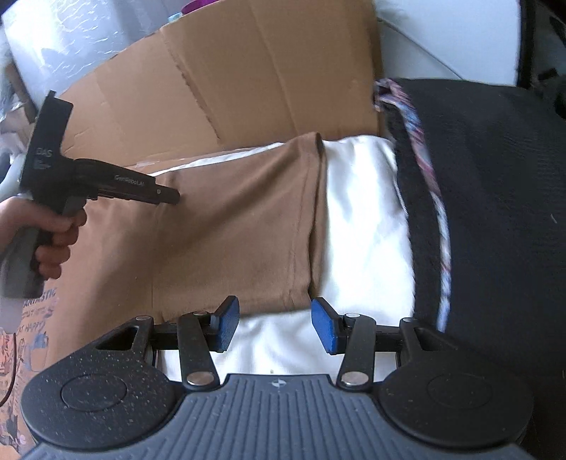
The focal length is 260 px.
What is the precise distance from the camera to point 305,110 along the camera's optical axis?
0.956 ft

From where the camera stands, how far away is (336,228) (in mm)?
216

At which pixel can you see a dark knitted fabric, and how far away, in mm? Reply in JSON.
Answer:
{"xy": [495, 212], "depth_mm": 86}

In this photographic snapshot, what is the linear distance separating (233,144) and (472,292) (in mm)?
353

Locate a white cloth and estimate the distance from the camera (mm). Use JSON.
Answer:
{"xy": [361, 212], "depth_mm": 219}

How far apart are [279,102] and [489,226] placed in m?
0.274

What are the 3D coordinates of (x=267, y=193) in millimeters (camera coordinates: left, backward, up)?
(13, -252, 45)

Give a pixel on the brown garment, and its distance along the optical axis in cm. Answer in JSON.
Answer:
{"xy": [230, 226], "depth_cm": 24.1}

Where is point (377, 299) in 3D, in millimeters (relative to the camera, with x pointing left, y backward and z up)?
(-67, -170, -41)

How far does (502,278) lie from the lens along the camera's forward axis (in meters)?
0.078

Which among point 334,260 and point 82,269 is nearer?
point 334,260

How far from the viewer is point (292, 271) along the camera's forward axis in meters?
0.195

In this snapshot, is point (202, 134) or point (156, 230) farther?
point (202, 134)

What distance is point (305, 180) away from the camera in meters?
0.246

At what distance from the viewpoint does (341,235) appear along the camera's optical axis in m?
0.211

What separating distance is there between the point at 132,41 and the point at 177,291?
0.429 metres

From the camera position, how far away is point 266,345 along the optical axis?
6.77 inches

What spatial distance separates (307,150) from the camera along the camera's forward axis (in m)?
0.260

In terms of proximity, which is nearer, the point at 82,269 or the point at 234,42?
the point at 234,42

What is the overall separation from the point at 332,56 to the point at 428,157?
7.47 inches
